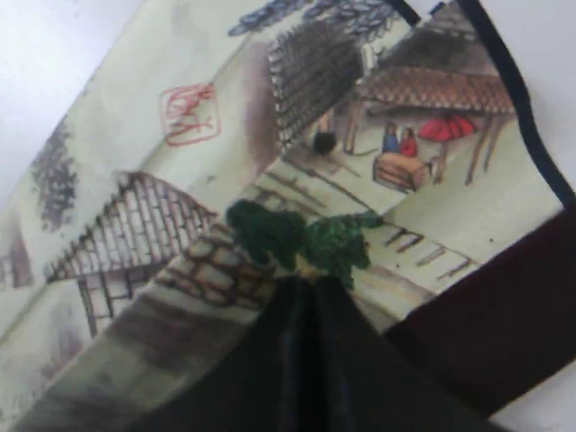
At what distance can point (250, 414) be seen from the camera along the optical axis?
0.213ft

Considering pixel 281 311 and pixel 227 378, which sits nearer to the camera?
pixel 227 378

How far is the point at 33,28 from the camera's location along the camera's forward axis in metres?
0.142

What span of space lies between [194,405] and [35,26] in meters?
0.116

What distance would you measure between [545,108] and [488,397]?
0.070m

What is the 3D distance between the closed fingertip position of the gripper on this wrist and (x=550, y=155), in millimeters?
69

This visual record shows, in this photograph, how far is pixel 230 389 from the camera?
0.073 meters

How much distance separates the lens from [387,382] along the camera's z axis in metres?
0.074

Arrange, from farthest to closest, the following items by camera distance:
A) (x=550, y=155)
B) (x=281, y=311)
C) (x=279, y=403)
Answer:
(x=550, y=155) → (x=281, y=311) → (x=279, y=403)

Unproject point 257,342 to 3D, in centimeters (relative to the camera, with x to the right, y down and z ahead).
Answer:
(-0.5, 2.0, 8.7)

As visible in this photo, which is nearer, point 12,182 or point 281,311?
point 281,311

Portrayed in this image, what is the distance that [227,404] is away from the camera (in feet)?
0.222

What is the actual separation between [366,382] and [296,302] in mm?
30

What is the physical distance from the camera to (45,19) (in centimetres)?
14.2

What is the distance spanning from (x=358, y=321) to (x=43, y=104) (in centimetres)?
9.9

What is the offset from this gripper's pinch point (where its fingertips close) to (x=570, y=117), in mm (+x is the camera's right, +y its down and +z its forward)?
(63, -46, 6)

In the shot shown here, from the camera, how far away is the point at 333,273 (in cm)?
12.0

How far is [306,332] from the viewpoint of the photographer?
0.098 m

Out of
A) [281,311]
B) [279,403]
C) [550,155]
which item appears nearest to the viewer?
[279,403]

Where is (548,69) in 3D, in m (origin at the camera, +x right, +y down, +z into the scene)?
(0.063, -0.036, 0.129)

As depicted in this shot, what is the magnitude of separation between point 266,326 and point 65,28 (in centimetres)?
9.9

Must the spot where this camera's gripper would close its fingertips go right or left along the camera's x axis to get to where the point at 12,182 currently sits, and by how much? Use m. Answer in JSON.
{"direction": "left", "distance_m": 0.074}

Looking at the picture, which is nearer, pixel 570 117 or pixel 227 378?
pixel 227 378

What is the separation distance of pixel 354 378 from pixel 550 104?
0.091 meters

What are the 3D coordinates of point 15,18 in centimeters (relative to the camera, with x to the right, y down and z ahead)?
(-7.1, -5.1, 14.2)

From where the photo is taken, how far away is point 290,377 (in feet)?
0.250
